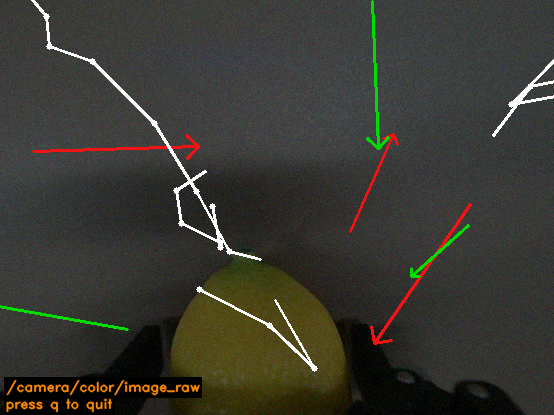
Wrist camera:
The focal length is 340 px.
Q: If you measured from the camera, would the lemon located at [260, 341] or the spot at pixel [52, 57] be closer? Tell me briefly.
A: Going with the lemon located at [260, 341].
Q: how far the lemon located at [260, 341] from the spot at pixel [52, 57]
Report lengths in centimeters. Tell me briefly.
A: Just about 13.5 centimetres.
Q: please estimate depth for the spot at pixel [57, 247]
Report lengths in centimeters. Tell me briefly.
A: About 14.6 centimetres from the camera.
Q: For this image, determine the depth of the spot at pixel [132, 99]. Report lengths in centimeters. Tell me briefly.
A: Close to 13.5 centimetres.
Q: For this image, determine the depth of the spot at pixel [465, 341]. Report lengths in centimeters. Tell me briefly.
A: 15.1 centimetres.
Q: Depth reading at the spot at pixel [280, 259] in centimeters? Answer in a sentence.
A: It's about 14.6 centimetres away.
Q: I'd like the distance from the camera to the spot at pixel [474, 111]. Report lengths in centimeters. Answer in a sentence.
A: It's about 13.4 centimetres away.
